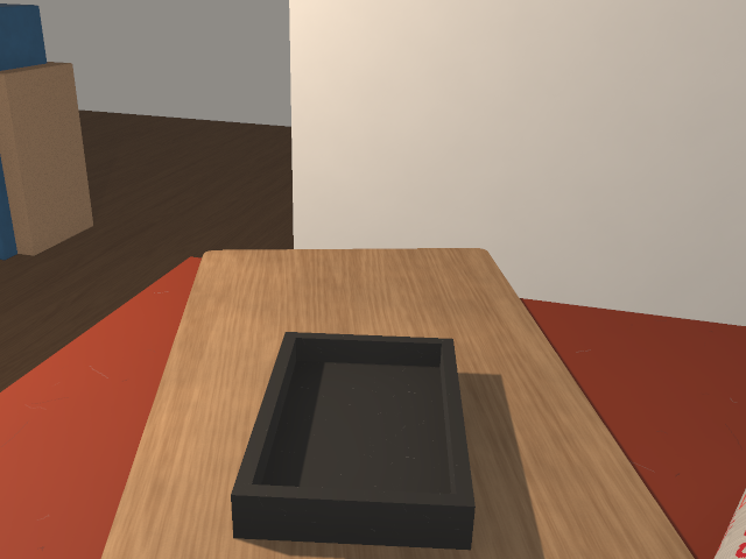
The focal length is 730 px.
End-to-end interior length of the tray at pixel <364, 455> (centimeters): 14.0 centimeters
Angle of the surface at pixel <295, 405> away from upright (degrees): 90°
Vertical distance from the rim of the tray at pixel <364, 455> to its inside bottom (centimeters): 1.6 centimeters
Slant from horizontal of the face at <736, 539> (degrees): 58°
